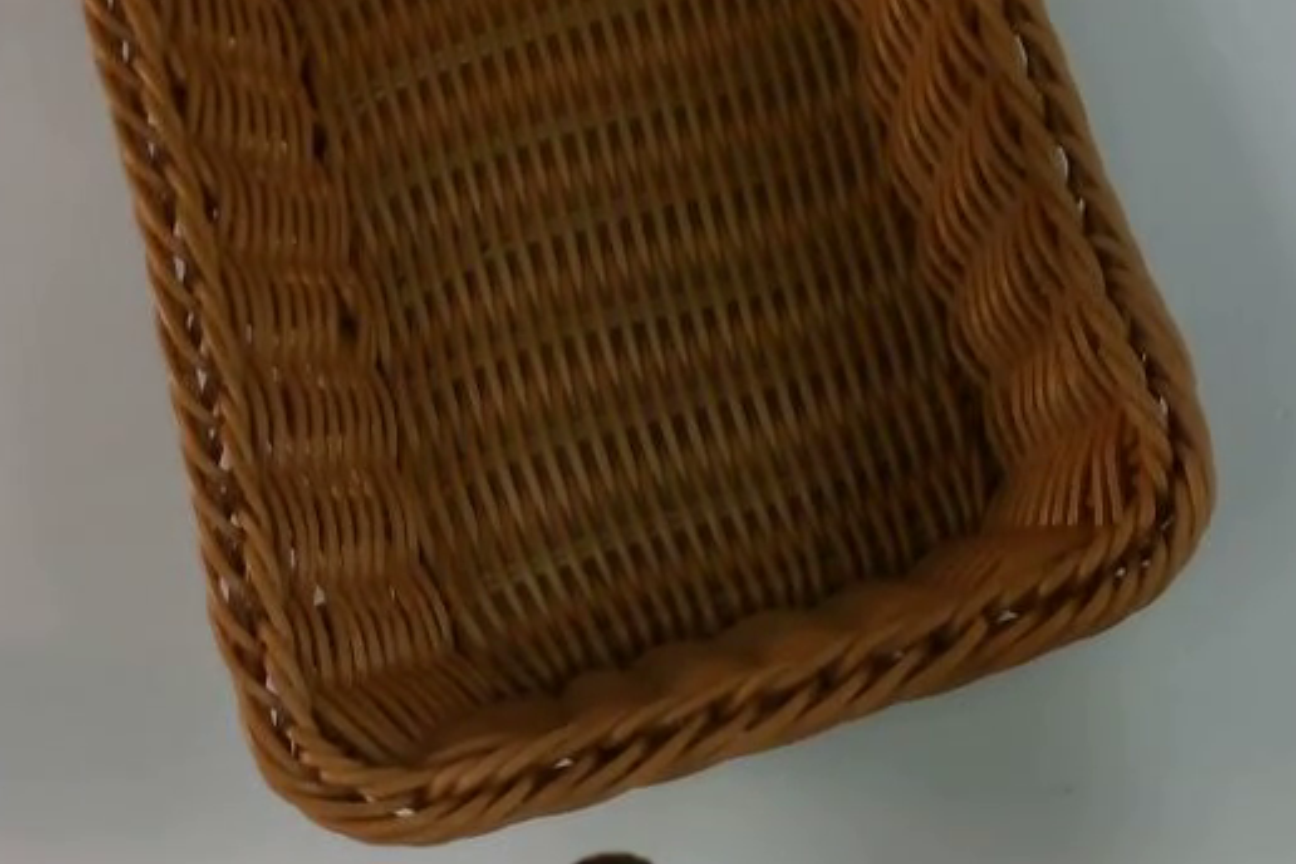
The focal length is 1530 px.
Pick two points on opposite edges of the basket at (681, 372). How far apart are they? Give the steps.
Physical span: about 19.0 cm
Opposite edges: (172, 388), (1107, 185)
Apparent span = sqrt((1107 - 172)^2 + (388 - 185)^2) = 957 px
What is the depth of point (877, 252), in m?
0.359
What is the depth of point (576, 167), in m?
0.366
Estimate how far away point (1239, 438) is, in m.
0.359
